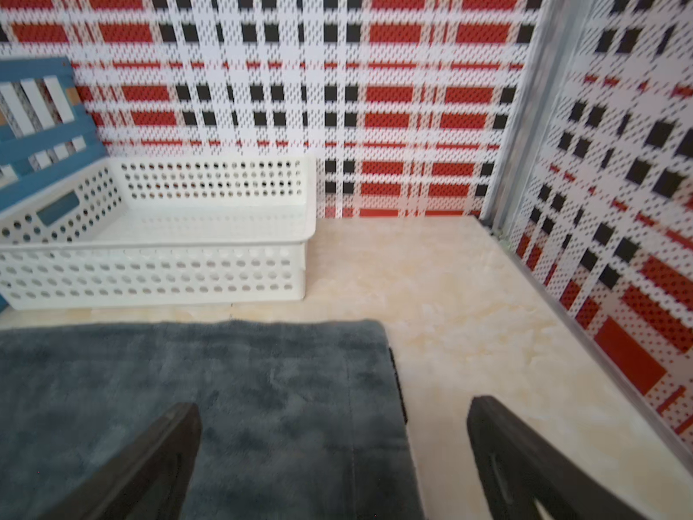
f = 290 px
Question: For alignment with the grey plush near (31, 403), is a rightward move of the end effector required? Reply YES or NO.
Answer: NO

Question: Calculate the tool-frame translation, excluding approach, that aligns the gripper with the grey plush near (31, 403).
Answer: 23.6 centimetres left, then 11.1 centimetres down

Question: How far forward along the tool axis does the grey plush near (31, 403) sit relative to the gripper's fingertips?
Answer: 9.3 centimetres

